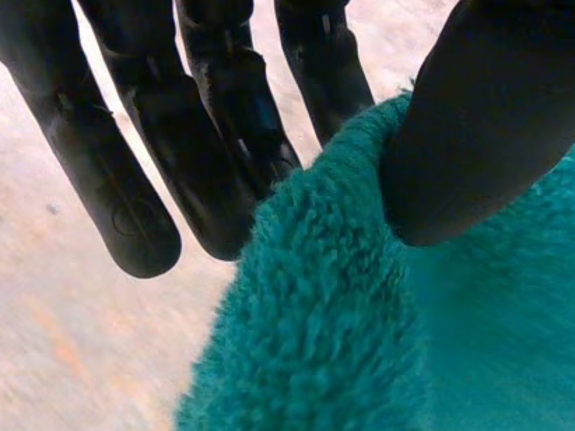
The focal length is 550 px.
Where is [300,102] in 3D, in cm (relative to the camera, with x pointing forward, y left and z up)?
(71.6, -1.6, 14.2)

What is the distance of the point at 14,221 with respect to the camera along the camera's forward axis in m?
0.653

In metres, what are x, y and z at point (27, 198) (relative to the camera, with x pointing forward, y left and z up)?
(0.663, 0.311, 0.020)

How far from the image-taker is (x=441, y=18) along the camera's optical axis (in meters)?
0.759

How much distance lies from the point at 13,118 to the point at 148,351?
346 mm

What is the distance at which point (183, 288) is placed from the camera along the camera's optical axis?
62.5 centimetres

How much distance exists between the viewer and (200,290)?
62.5 centimetres

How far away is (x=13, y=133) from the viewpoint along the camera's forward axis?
0.692 m

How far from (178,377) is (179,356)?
23mm

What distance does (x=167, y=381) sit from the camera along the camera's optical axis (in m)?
0.589

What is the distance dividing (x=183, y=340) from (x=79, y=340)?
117 millimetres

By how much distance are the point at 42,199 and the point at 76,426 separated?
0.883 ft

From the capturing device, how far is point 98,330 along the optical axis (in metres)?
0.608

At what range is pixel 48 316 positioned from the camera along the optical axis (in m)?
0.613

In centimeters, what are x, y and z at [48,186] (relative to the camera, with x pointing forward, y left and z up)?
(66.8, 28.8, 3.4)

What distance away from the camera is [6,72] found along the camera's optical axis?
72.4cm
